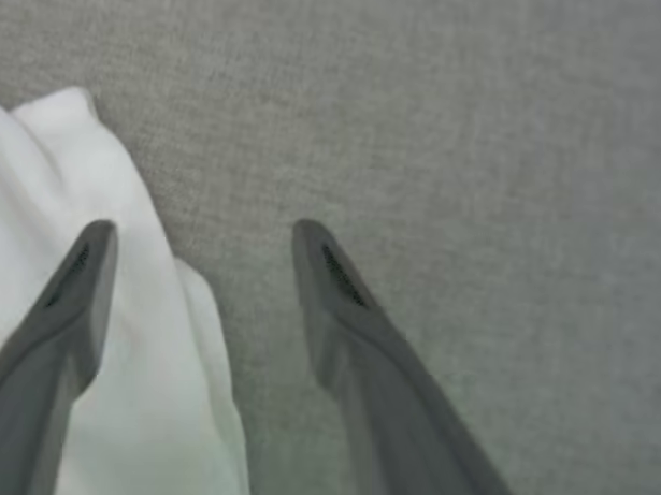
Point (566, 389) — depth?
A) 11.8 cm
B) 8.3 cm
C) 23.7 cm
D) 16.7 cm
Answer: D
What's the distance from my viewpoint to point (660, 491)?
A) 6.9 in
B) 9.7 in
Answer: A
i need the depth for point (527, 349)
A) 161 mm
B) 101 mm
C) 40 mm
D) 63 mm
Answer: A
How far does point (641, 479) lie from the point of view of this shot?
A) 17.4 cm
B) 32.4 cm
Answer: A
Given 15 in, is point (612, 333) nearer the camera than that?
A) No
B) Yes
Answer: B
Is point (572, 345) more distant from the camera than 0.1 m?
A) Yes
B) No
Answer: A
